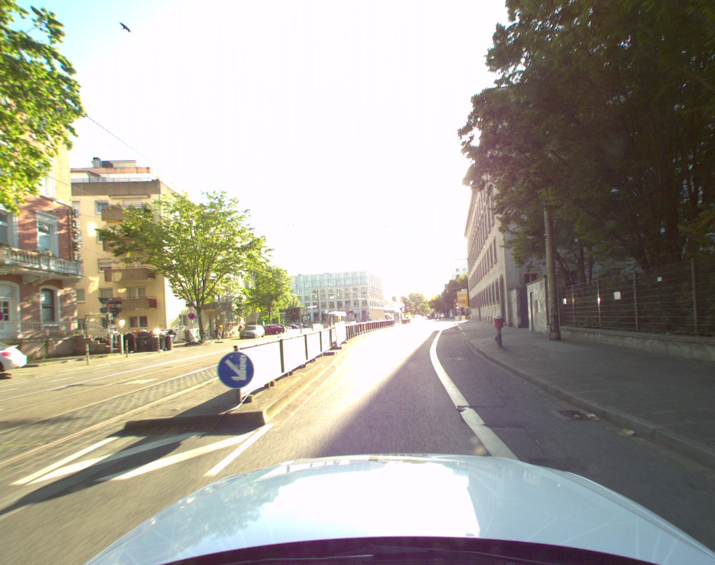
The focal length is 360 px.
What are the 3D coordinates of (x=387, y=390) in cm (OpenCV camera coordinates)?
(65, 220, 734)

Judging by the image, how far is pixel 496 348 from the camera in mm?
13364

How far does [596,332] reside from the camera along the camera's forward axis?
12454mm

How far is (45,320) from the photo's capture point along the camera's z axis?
2115cm

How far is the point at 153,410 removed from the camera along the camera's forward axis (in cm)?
599

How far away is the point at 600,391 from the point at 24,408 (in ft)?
36.1

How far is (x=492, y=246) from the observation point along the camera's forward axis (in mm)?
38465

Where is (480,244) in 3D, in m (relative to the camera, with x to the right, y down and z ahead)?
(18.11, -5.31, 51.79)

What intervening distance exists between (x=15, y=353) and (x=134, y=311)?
23.2 metres

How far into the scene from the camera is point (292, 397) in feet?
22.7

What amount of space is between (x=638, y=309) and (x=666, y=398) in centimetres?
714

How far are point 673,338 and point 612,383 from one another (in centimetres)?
386

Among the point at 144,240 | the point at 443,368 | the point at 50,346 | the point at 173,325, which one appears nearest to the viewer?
the point at 443,368

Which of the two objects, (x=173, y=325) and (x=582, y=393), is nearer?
(x=582, y=393)

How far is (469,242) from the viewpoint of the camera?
7640cm

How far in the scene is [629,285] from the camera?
443 inches

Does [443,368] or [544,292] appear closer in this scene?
[443,368]

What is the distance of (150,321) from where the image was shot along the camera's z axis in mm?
36894

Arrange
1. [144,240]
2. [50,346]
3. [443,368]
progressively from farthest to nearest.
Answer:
[144,240] > [50,346] > [443,368]

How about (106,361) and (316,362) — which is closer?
(316,362)

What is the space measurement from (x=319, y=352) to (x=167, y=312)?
29.6 metres

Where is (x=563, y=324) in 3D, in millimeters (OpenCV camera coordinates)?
(10080, 2002, 16610)

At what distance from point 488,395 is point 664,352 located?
5825 millimetres
